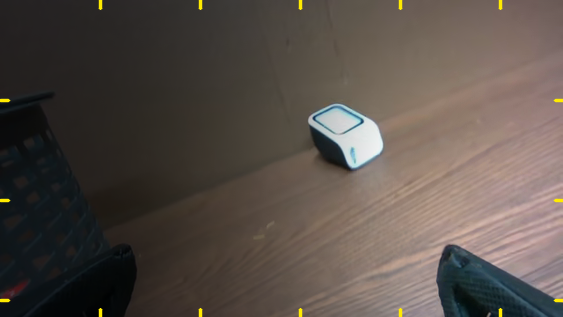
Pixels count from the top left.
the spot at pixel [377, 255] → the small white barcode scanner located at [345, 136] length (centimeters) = 22.9
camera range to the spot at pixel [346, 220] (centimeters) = 40.3
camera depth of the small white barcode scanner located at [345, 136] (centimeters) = 50.3
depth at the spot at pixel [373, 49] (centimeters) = 62.3
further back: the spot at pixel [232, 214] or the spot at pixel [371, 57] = spot at pixel [371, 57]
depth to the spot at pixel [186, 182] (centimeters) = 63.7
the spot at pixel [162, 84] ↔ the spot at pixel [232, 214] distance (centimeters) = 28.8
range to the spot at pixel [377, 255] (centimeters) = 33.1
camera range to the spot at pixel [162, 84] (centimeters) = 55.6
